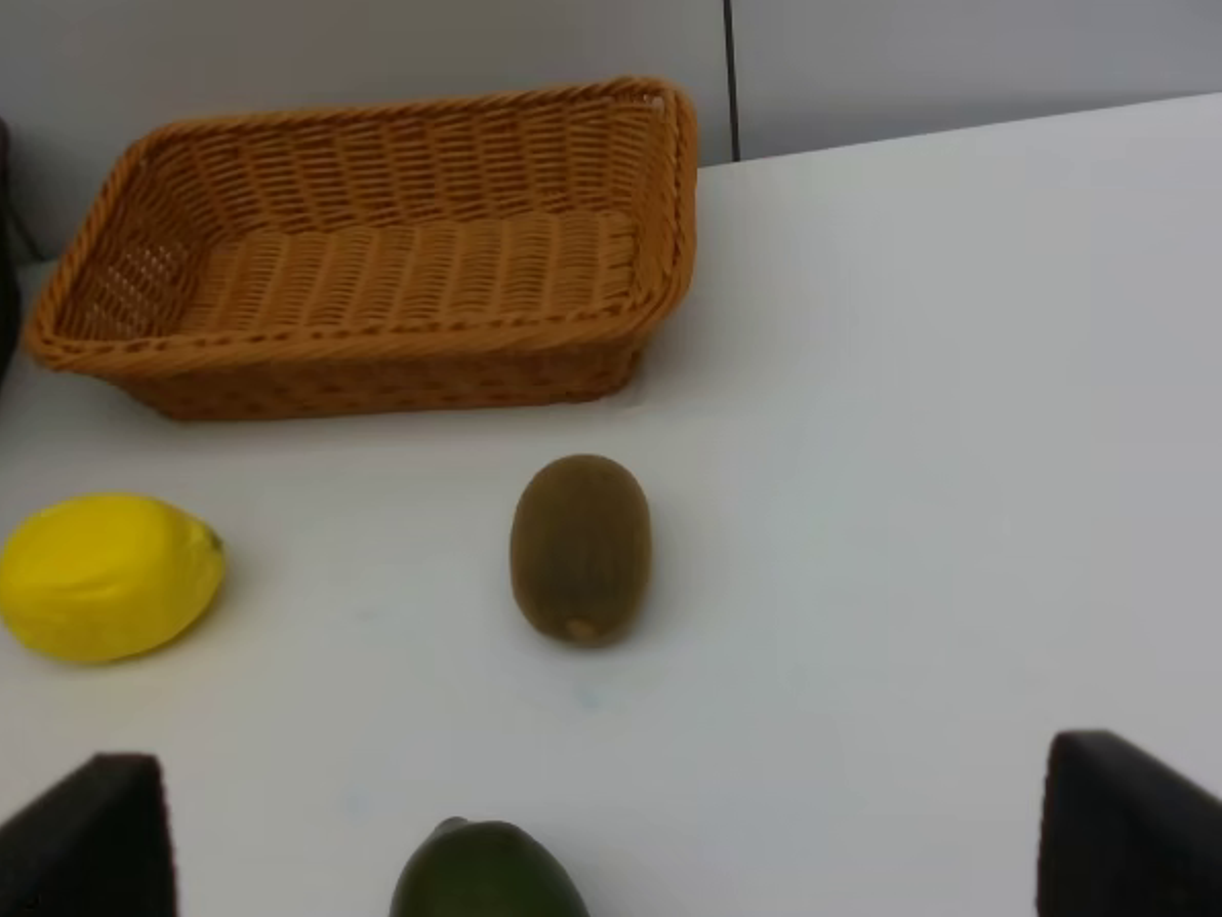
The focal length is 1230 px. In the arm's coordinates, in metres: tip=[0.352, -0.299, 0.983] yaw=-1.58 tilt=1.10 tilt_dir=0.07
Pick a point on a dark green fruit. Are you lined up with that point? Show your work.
Dark green fruit: pixel (486, 905)
Going straight down, the gripper lands: below the image
Error right in the image: about -0.058 m
Error up in the image: about 0.081 m
Image right, in the arm's axes = (cos(yaw), sin(yaw)) = (cos(-1.58), sin(-1.58)) = (-0.009, -1.000)
Image up, in the arm's axes = (-sin(yaw), cos(yaw)) = (1.000, -0.009)
Move = error right * image right + error up * image up = -0.058 * (-0.009, -1.000) + 0.081 * (1.000, -0.009) = (0.082, 0.057) m
Target = tip + move = (0.352, -0.299) + (0.082, 0.057) = (0.434, -0.242) m
Distance to move = sqrt(0.082^2 + 0.057^2) = 0.100 m
Lined up (within 0.02 m)? 0.100 >= 0.02, so no
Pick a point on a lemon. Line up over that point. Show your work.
Lemon: pixel (103, 577)
Going straight down, the gripper lands: below the image
Error right in the image: about -0.205 m
Error up in the image: about 0.214 m
Image right, in the arm's axes = (cos(yaw), sin(yaw)) = (cos(-1.58), sin(-1.58)) = (-0.009, -1.000)
Image up, in the arm's axes = (-sin(yaw), cos(yaw)) = (1.000, -0.009)
Move = error right * image right + error up * image up = -0.205 * (-0.009, -1.000) + 0.214 * (1.000, -0.009) = (0.216, 0.203) m
Target = tip + move = (0.352, -0.299) + (0.216, 0.203) = (0.568, -0.096) m
Distance to move = sqrt(0.216^2 + 0.203^2) = 0.296 m
Already lined up (within 0.02 m)? 0.296 >= 0.02, so no
